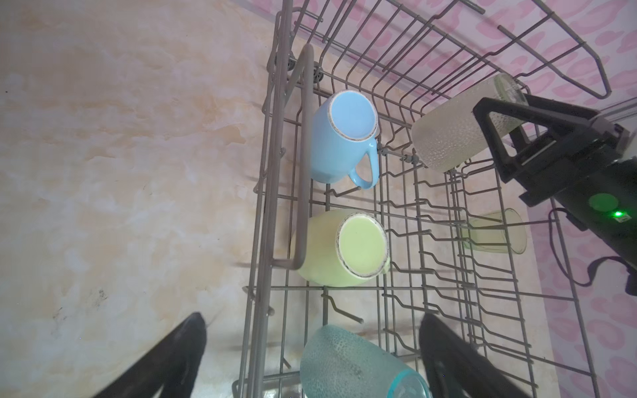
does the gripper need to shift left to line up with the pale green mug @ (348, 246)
no
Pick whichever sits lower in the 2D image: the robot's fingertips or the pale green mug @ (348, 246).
The robot's fingertips.
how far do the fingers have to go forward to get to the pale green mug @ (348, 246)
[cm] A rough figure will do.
Roughly 10 cm.
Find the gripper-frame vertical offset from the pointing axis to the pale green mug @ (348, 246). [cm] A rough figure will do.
Down by 4 cm.
